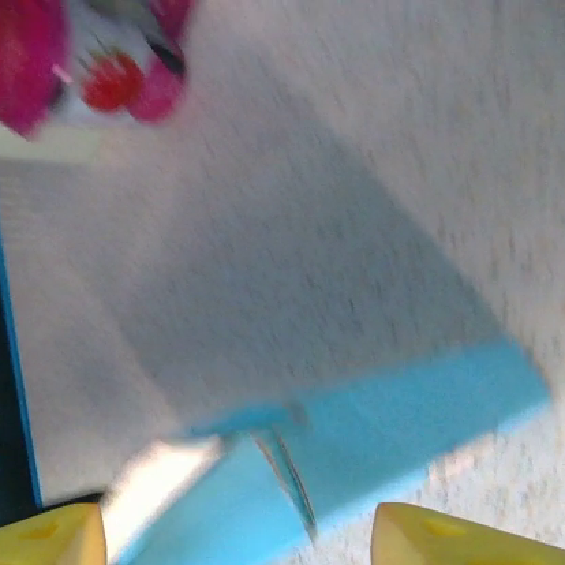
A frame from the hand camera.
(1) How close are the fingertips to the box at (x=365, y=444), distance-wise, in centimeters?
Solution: around 5 centimeters
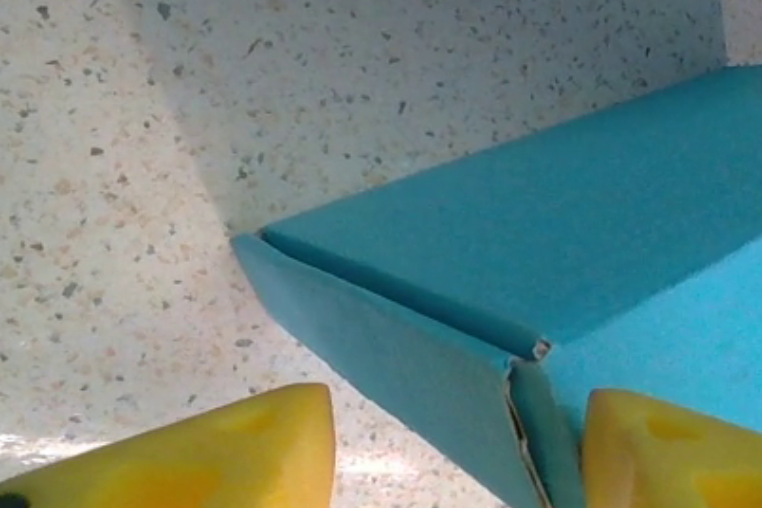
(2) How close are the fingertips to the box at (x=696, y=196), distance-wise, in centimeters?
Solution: around 7 centimeters
